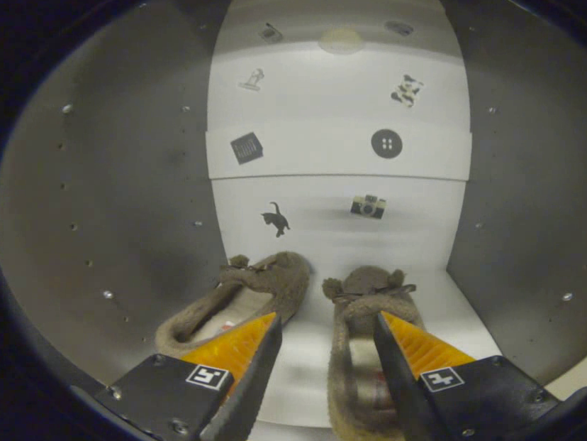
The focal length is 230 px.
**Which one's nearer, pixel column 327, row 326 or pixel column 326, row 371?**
Pixel column 326, row 371

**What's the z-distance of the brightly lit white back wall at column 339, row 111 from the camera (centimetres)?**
About 25.0 centimetres

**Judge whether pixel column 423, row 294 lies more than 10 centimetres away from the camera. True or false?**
True

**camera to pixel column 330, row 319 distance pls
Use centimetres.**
About 25.0 centimetres

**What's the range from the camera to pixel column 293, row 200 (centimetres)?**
About 30.0 centimetres

